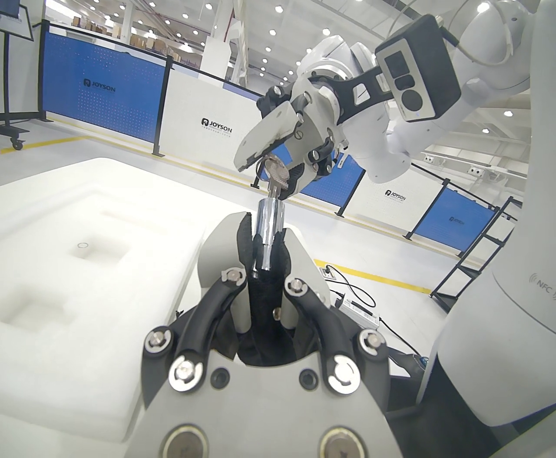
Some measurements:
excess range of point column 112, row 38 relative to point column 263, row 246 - 220.9 cm.
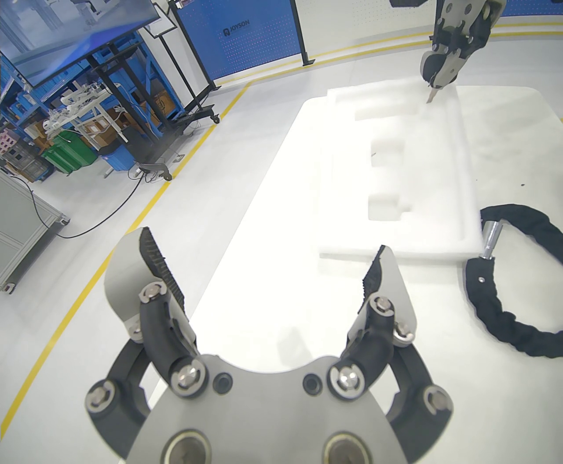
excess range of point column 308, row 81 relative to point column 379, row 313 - 220.7 cm.
